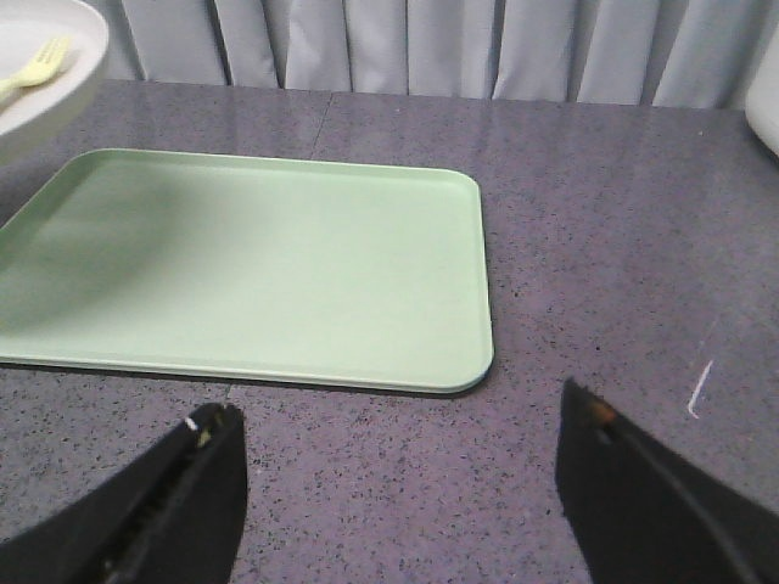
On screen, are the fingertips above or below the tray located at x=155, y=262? The fingertips appear below the tray located at x=155, y=262 in the shot.
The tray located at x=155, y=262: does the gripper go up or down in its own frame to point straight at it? In gripper coordinates, pointing straight at the tray located at x=155, y=262 requires the gripper to move down.
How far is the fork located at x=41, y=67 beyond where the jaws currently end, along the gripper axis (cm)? Something like 31.6 cm.
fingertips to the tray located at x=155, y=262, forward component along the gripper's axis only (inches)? Around 13.1 in to go.
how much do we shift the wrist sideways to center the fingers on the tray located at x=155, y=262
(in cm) It's 18.0 cm to the left.
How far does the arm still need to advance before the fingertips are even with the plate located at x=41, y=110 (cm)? 25.3 cm along the approach axis.
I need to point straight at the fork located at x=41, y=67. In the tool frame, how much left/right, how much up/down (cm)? In the gripper's own frame, pointing the fingers straight at the fork located at x=41, y=67 calls for a shift of 22.9 cm to the left and 6.1 cm up.
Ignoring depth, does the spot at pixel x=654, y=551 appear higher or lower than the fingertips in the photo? In the photo, the spot at pixel x=654, y=551 appears lower than the fingertips.
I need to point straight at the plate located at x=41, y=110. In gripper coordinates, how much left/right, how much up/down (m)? Move the gripper 0.199 m to the left and 0.040 m up.
